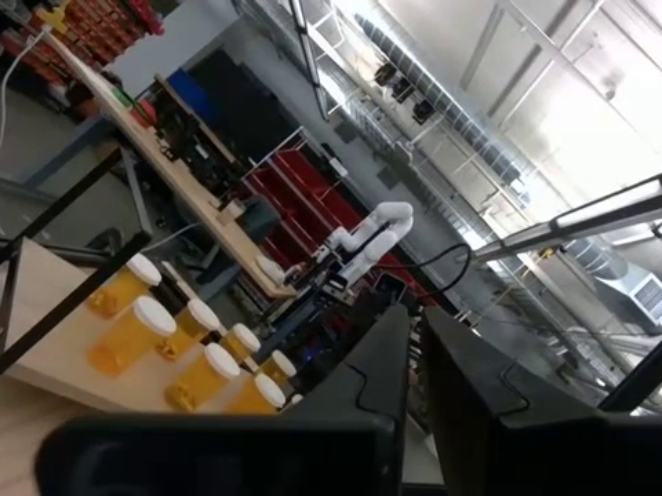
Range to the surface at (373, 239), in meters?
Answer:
Estimated at 2.539 m.
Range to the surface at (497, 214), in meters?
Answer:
Estimated at 4.228 m.
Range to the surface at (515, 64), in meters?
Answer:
Estimated at 2.984 m.
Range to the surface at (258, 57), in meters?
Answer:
Estimated at 4.399 m.
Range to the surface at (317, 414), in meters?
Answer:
Estimated at 0.057 m.
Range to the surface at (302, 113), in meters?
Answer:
Estimated at 4.442 m.
